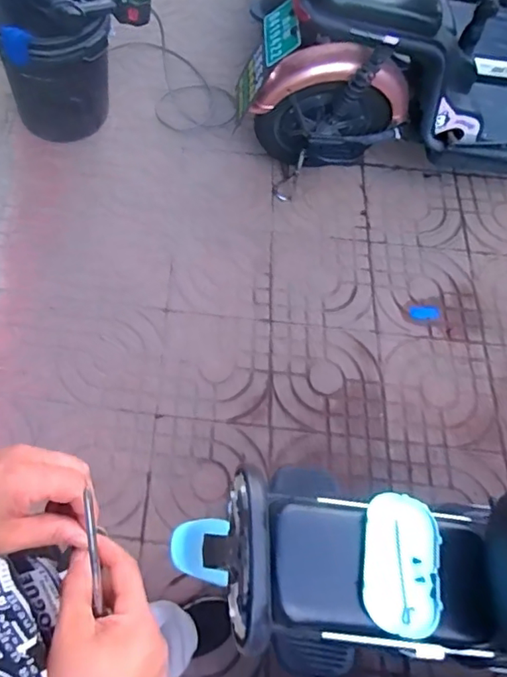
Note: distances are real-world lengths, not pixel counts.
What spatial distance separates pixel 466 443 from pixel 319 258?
2.047 ft

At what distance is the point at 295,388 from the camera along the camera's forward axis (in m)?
1.476

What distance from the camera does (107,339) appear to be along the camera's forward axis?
1.402 m

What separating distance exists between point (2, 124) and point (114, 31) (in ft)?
1.811

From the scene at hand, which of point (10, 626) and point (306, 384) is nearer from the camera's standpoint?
point (10, 626)

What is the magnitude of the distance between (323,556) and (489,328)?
114.9cm

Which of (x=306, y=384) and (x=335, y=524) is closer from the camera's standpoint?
(x=335, y=524)

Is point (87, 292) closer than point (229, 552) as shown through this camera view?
No

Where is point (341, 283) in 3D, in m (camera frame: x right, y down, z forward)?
(0.236, -0.178, 1.628)

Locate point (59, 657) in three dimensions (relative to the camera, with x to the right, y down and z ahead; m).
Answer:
(-0.125, 0.197, 0.328)

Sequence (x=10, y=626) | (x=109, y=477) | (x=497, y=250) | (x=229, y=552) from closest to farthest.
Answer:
1. (x=10, y=626)
2. (x=229, y=552)
3. (x=109, y=477)
4. (x=497, y=250)

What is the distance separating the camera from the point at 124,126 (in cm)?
165.0

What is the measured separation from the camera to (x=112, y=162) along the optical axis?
1.593m

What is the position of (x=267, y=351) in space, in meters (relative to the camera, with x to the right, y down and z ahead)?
(0.017, 0.022, 1.484)

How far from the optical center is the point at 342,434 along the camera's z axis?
1466mm

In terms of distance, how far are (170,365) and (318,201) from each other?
2.418 ft

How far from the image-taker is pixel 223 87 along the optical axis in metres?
1.823

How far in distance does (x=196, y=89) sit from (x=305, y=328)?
95.4 cm

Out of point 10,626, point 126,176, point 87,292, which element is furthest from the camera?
point 126,176

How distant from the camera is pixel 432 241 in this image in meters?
1.771

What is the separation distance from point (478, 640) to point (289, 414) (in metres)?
0.729

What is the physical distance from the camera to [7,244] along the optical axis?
4.673ft

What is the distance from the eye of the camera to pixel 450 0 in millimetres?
1680
